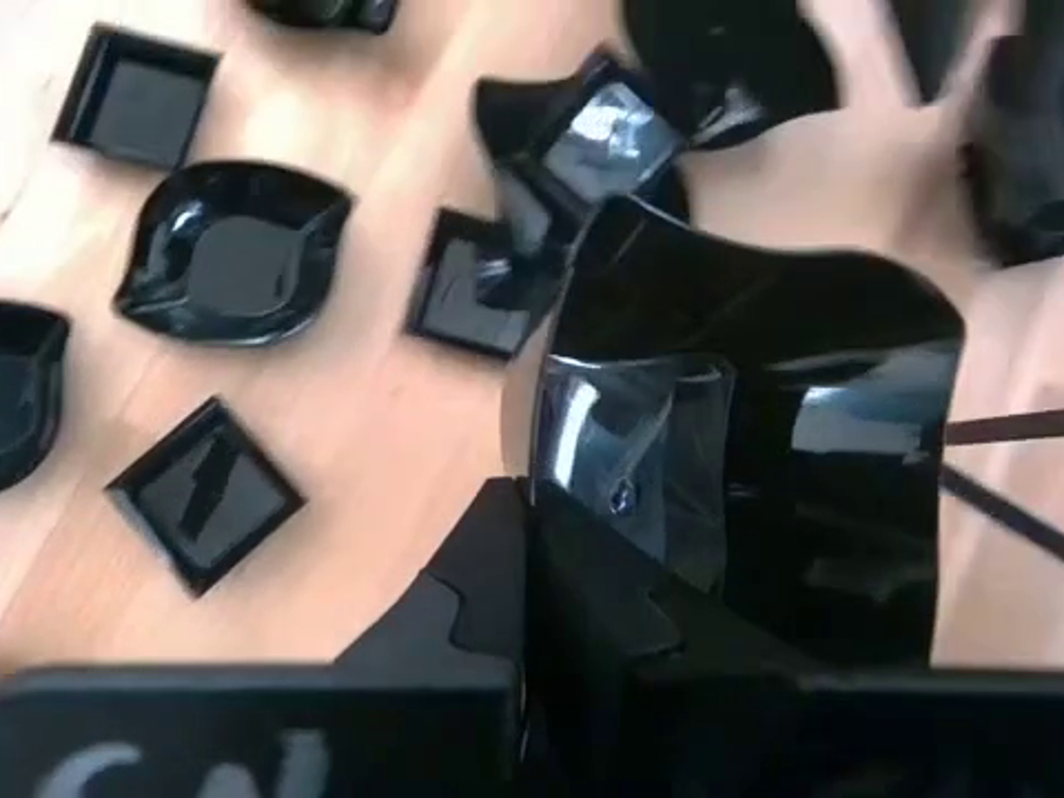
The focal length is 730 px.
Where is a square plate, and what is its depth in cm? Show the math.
Position in the image: (207, 497)
Edge pixels: (160, 443), (252, 551)
Apparent size = √((252 - 160)² + (551 - 443)²) = 142 px
Real size ≈ 6.2 cm
Depth = focal length × real size / apparent size = 730 × 6.2 / 142 = 31.9 cm
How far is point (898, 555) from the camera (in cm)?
11.6
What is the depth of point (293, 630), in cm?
31.9
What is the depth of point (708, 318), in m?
0.123
